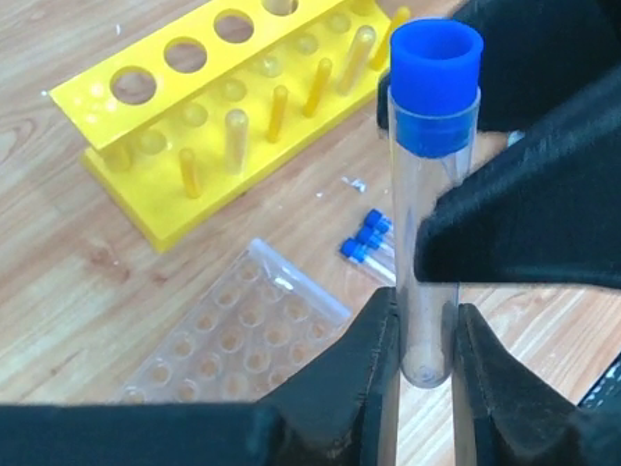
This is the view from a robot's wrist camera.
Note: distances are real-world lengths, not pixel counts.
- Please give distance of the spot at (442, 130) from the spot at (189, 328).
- roughly 32.7 cm
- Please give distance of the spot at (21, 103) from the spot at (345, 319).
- roughly 24.3 cm
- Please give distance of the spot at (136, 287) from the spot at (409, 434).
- roughly 19.6 cm
